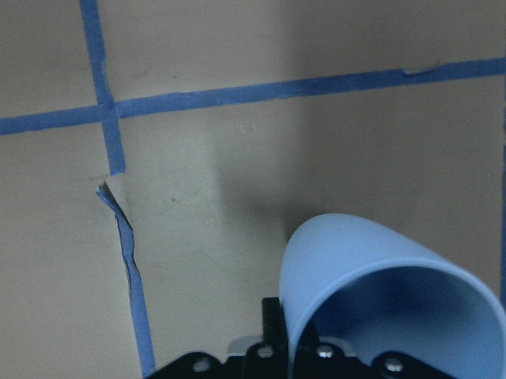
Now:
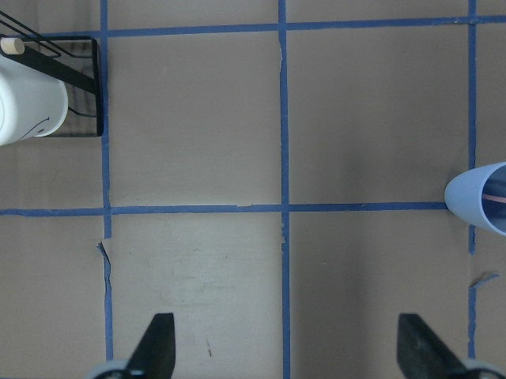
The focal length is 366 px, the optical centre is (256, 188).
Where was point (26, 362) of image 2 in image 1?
out of view
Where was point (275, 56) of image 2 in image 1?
out of view
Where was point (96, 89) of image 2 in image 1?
out of view
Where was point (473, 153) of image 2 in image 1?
out of view
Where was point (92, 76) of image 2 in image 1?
out of view
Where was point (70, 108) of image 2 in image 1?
out of view
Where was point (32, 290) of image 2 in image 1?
out of view
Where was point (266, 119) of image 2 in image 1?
out of view
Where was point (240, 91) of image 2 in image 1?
out of view
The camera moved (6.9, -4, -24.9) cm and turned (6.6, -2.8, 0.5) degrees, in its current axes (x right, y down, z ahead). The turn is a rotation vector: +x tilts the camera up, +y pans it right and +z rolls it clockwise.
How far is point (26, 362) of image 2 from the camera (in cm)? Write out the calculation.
Same point in image 1: out of view, so can't triangulate
Estimated depth ≈ 50.6 cm
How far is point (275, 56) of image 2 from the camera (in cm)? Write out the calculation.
Same point in image 1: out of view, so can't triangulate
Estimated depth ≈ 48.1 cm
